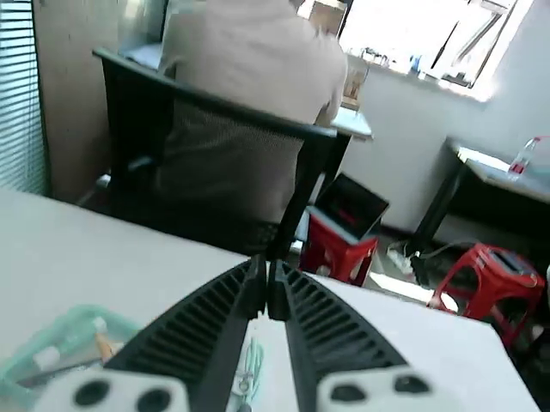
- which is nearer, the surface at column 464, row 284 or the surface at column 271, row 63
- Should be the surface at column 271, row 63.
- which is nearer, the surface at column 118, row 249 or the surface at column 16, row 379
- Should be the surface at column 16, row 379.
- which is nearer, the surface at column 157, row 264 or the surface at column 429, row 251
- Should be the surface at column 157, row 264.
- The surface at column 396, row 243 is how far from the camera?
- Roughly 221.4 cm from the viewpoint.
